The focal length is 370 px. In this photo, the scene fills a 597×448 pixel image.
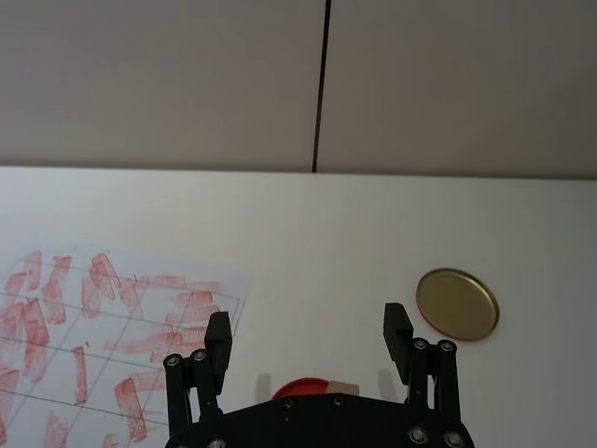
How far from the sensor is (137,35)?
1.023ft

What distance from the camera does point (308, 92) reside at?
34.9 cm

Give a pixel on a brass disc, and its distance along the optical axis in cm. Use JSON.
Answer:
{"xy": [456, 303], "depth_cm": 30.4}

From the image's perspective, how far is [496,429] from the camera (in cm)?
24.5

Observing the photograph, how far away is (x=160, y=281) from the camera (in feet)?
0.991

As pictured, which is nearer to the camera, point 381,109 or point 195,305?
point 195,305

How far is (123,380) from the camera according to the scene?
9.85 inches

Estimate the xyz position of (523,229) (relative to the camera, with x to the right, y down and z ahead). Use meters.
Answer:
(0.226, 0.005, 0.368)

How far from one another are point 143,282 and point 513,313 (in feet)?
1.014

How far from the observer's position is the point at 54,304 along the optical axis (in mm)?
282

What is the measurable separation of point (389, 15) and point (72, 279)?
13.50 inches

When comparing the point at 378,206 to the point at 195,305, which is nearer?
the point at 195,305

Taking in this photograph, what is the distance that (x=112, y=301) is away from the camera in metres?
0.288

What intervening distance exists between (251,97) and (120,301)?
0.704ft

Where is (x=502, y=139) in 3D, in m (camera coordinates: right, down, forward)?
(0.216, -0.090, 0.389)

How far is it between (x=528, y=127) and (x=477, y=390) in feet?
0.899

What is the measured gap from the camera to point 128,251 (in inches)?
12.59
